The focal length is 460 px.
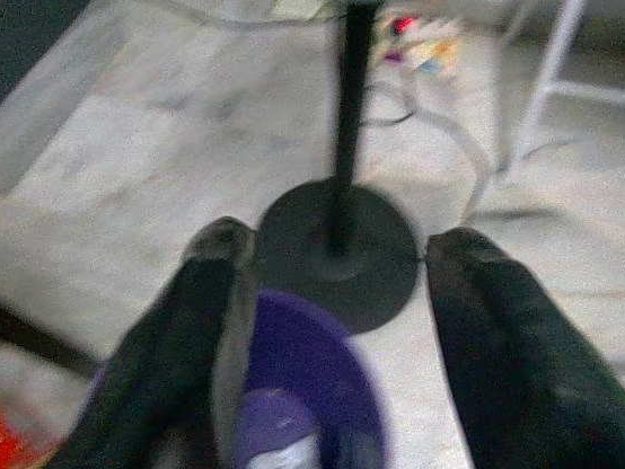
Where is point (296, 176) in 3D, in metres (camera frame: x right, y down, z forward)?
(-0.031, -0.106, 0.837)

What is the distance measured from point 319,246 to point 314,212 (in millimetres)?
64

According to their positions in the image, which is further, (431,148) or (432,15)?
(432,15)

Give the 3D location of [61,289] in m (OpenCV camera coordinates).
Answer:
(-0.425, 0.093, 0.771)

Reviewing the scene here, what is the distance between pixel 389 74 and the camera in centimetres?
95.1

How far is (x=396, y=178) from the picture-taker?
2.745 feet

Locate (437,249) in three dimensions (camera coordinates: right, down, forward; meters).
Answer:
(0.026, 0.003, 0.096)

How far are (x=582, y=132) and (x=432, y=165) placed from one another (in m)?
0.30

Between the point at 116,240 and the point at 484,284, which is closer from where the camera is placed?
the point at 484,284

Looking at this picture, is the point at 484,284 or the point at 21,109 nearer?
the point at 484,284

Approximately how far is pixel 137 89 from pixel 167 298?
3.258ft

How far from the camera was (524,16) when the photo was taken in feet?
3.16

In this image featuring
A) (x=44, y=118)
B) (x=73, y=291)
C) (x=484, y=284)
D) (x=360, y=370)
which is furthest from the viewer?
(x=44, y=118)

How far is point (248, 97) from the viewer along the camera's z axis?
0.93m

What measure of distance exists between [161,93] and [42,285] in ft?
1.44

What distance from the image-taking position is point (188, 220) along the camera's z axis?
0.80 m

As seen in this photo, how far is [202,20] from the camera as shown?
1049mm

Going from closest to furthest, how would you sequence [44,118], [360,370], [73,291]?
1. [360,370]
2. [73,291]
3. [44,118]

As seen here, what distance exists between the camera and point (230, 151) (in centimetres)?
86.4

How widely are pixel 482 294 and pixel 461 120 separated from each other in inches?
35.22

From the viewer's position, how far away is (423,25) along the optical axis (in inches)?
40.37

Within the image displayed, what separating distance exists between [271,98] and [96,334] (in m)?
0.54

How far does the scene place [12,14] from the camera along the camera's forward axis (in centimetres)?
88.7
